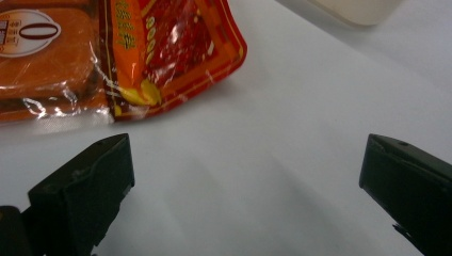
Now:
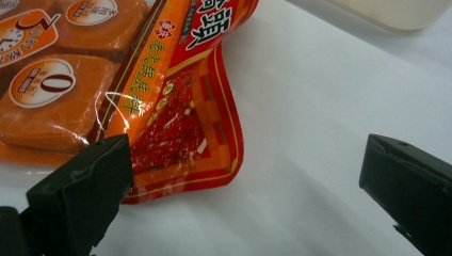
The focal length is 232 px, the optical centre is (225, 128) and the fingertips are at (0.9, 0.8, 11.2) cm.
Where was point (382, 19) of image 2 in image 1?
[341, 12]
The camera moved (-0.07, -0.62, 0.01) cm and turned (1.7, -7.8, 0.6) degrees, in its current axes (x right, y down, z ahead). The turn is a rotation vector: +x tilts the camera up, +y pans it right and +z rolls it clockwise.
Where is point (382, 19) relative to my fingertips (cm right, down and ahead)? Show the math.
Same point in image 1: (341, 12)
Lens distortion: small
Without the rotation = (341, 12) rotated by (-1.7, 7.8, -0.6) degrees = (380, 10)
Parallax in y = 10 - 19 = -9 px, too small to triangulate
Estimated depth ~ 16.8 cm
Right of the camera ~ 11.5 cm
Down from the camera ~ -8.0 cm
From the fingertips = (right, down, depth) - fingertips = (11.5, -8.0, 16.8) - (0.9, 0.8, 11.2) = (10.6, -8.8, 5.6) cm
Between the fingers? no
